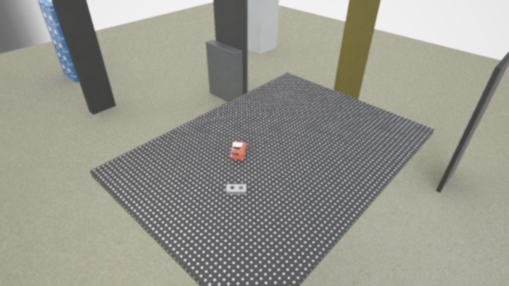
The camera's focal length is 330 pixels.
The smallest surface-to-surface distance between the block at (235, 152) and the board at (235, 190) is 0.151 meters.
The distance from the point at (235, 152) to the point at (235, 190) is 0.190 meters.
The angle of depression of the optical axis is 37 deg.
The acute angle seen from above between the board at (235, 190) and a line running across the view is 0 deg.
